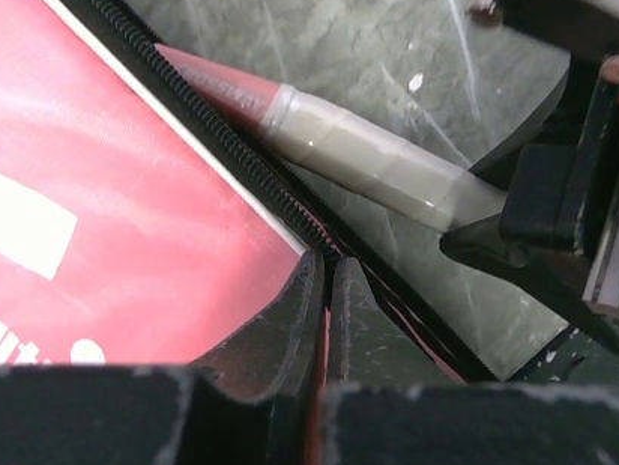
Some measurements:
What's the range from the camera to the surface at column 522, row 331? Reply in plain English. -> The range from the camera to the surface at column 522, row 331 is 268mm.
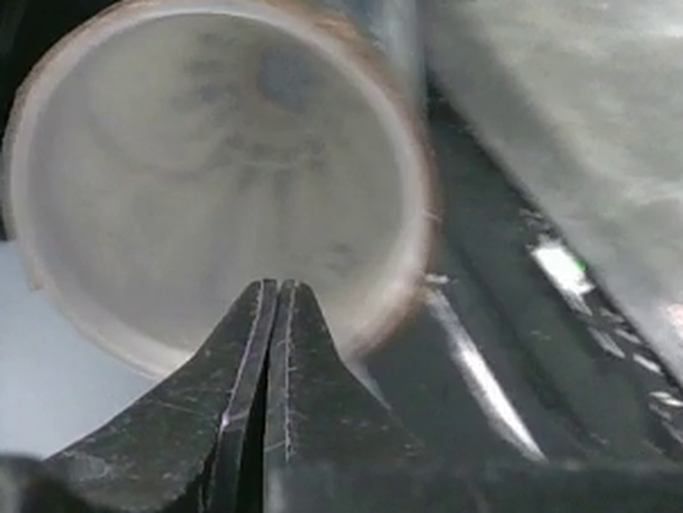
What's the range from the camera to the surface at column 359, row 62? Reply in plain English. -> The range from the camera to the surface at column 359, row 62 is 125mm.
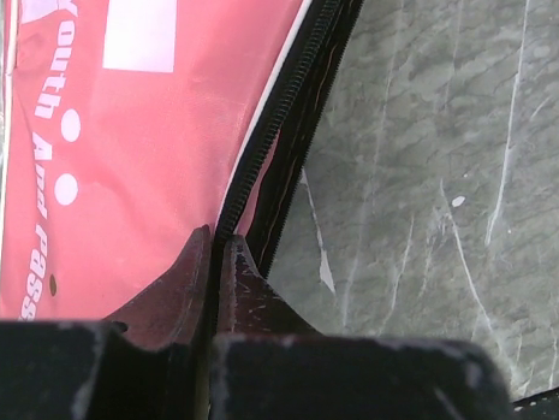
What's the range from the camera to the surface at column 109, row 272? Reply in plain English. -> The range from the camera to the surface at column 109, row 272 is 173mm.
